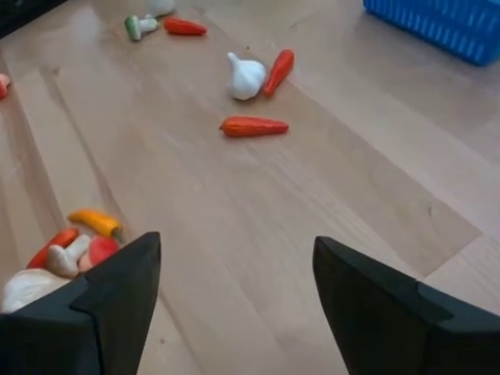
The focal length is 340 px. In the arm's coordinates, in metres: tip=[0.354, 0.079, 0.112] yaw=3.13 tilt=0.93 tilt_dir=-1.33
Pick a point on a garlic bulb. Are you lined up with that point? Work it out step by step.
Garlic bulb: at (247, 79)
Spot straight below the gripper: (286, 314)
Error right in the image ≈ -0.009 m
Error up in the image ≈ 0.188 m
Image right, in the arm's axes = (cos(yaw), sin(yaw)) = (cos(3.13), sin(3.13)) = (-1.000, 0.012)
Image up, in the arm's axes = (-sin(yaw), cos(yaw)) = (-0.012, -1.000)
Move = error right × image right + error up × image up = -0.009 × (-1.000, 0.012) + 0.188 × (-0.012, -1.000) = (0.007, -0.188) m
New position = tip + move = (0.354, 0.079) + (0.007, -0.188) = (0.361, -0.109) m
Distance to move = √(0.007² + (-0.188)²) = 0.188 m
Lined up (within 0.02 m)? 0.188 ≥ 0.02, so no
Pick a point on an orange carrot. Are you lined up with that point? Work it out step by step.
Orange carrot: at (284, 61)
Spot straight below the gripper: (286, 314)
Error right in the image ≈ 0.024 m
Error up in the image ≈ 0.215 m
Image right, in the arm's axes = (cos(yaw), sin(yaw)) = (cos(3.13), sin(3.13)) = (-1.000, 0.012)
Image up, in the arm's axes = (-sin(yaw), cos(yaw)) = (-0.012, -1.000)
Move = error right × image right + error up × image up = 0.024 × (-1.000, 0.012) + 0.215 × (-0.012, -1.000) = (-0.027, -0.215) m
New position = tip + move = (0.354, 0.079) + (-0.027, -0.215) = (0.327, -0.136) m
Distance to move = √((-0.027)² + (-0.215)²) = 0.217 m
Lined up (within 0.02 m)? 0.217 ≥ 0.02, so no
